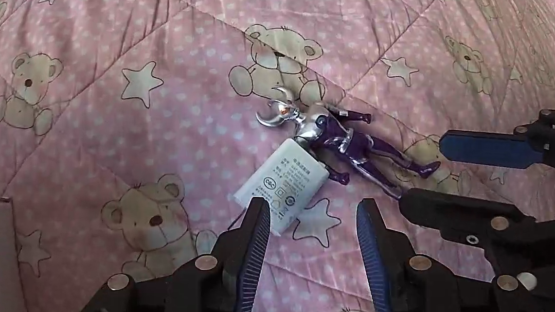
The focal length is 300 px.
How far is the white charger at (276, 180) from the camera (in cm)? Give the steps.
Physical span ≈ 3.1 cm
Edge pixels: (260, 166), (307, 206)
Span in the image = √((307 − 260)² + (206 − 166)²) = 62 px
Distance = focal length × physical span ÷ span in the image = 300 × 3.1 ÷ 62 = 15.0 cm
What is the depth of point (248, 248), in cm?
8.9
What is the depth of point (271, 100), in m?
0.177
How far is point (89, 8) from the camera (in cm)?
15.6
